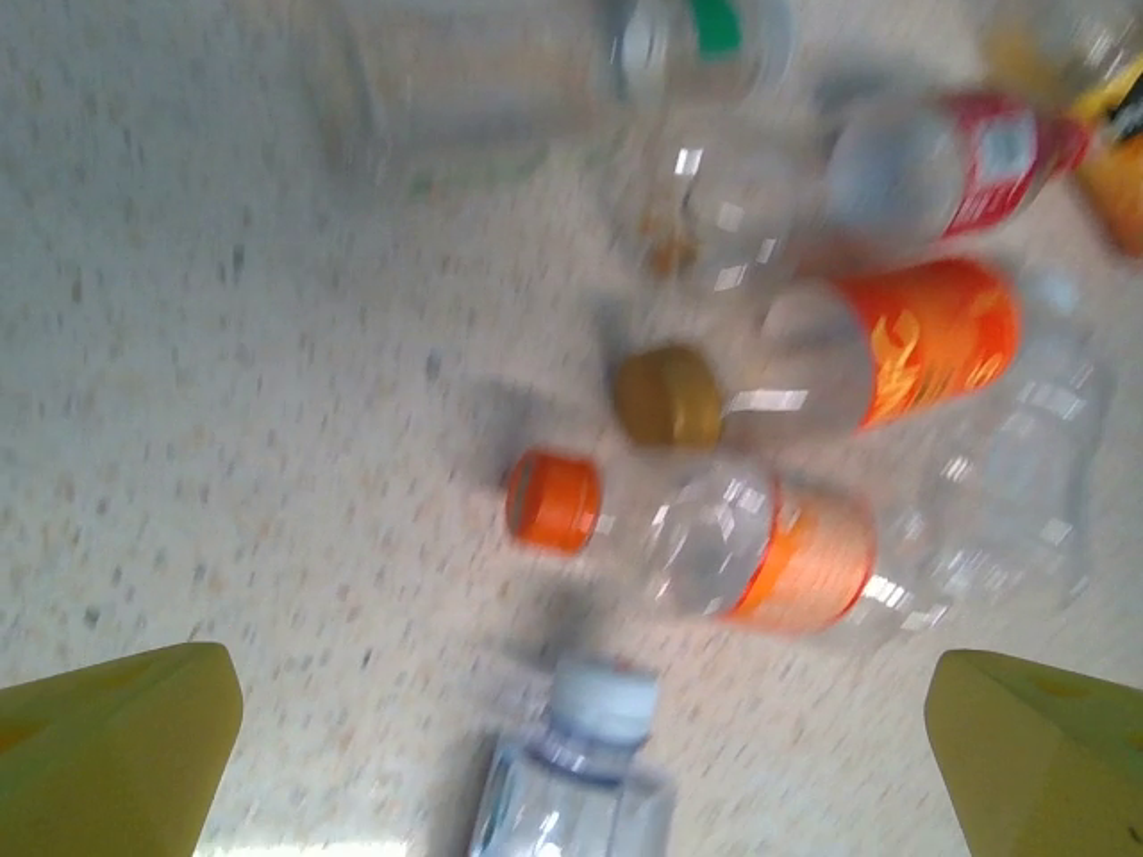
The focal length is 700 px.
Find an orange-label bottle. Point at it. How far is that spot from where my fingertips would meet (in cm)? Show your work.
Where the fingertips would meet: pixel (580, 682), depth ≈ 9.3 cm
Orange-label bottle: pixel (942, 320), depth ≈ 24.3 cm
Ahead = object depth - fingertip depth = 24.3 - 9.3 = 15.0 cm
Right of the fingertips ≈ 12.9 cm
Down from the fingertips ≈ -7.2 cm
Total distance = sqrt(ahead^2 + right^2 + down^2) = sqrt(15.0^2 + 12.9^2 + (-7.2)^2) = 21.1 cm
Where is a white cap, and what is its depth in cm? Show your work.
Location: (600, 697)
Edges: (552, 691), (654, 709)
Apparent size = sqrt((654 - 552)^2 + (709 - 691)^2) = 104 px
Actual size ≈ 3.1 cm
Distance = focal length * actual size / apparent size = 700 * 3.1 / 104 = 20.9 cm
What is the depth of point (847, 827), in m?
0.289
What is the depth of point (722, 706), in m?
0.265
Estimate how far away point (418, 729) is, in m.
0.215
